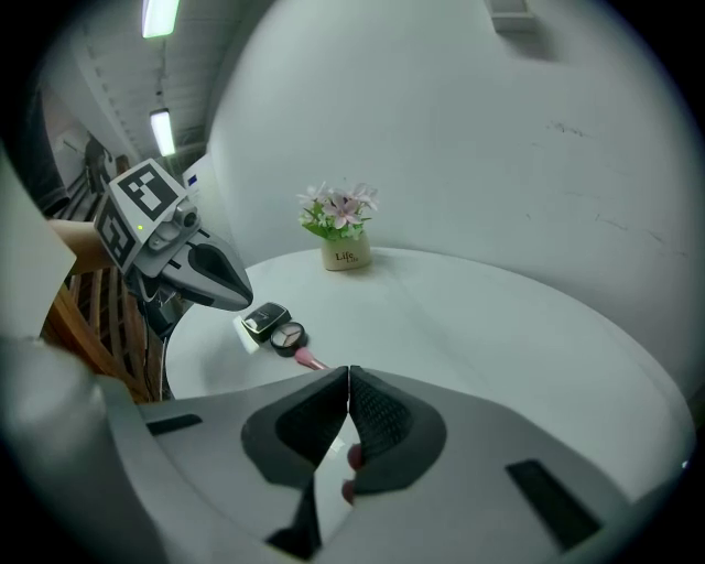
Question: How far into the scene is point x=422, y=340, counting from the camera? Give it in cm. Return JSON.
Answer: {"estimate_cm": 19.7}

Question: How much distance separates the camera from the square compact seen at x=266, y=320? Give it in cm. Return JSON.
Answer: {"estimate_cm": 24.0}

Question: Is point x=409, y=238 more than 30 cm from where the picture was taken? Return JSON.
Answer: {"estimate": true}

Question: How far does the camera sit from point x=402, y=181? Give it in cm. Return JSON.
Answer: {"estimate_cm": 38.3}

